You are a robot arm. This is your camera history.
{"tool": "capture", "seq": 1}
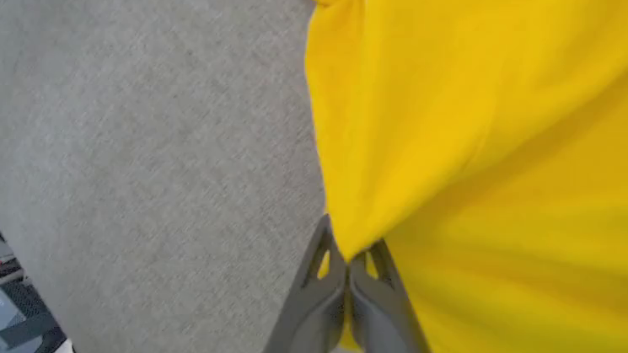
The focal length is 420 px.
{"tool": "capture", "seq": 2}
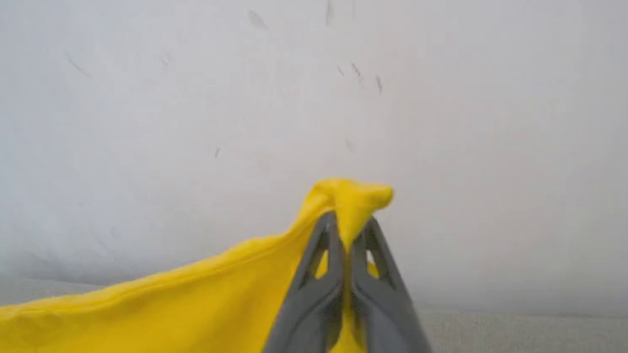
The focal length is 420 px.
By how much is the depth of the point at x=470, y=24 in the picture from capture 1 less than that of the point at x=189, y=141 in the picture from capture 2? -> 0.329 m
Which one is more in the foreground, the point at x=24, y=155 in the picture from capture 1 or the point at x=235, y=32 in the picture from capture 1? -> The point at x=235, y=32 in the picture from capture 1
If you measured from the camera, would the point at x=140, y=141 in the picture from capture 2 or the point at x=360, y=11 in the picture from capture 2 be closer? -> The point at x=360, y=11 in the picture from capture 2
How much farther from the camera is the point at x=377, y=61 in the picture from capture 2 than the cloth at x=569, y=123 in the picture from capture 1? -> 0.225 m
